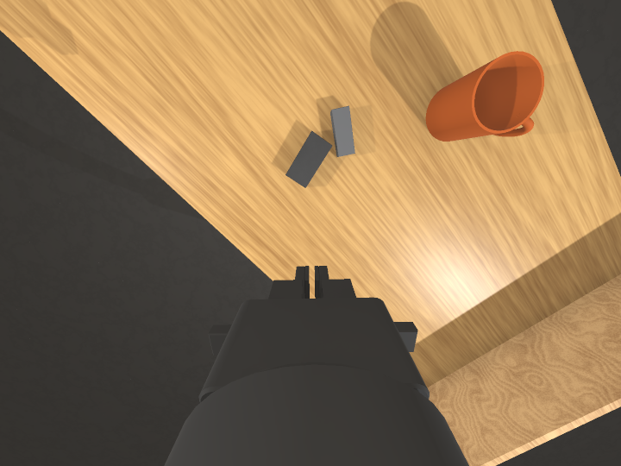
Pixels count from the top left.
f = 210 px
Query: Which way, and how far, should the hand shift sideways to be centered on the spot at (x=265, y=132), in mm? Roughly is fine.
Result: 73mm to the left.
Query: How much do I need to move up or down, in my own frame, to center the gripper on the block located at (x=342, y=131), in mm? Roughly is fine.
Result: 112mm up.
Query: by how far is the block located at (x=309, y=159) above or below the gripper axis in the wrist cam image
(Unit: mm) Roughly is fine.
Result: 73mm up.
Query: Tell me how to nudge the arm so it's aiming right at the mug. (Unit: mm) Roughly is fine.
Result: 262mm to the right and 152mm up.
